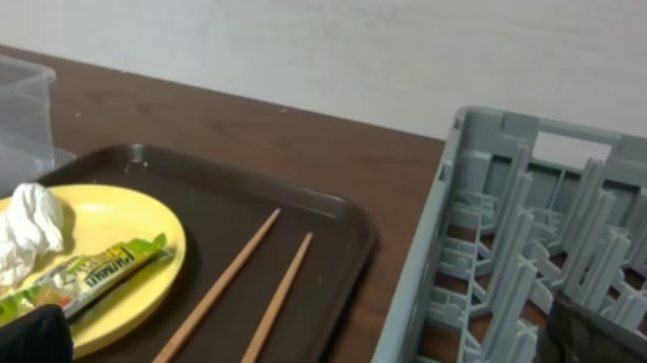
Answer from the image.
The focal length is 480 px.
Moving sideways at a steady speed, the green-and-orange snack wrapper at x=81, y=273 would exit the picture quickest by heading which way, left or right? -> left
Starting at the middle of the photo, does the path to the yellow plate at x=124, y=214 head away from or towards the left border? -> towards
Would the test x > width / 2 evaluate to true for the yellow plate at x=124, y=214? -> no
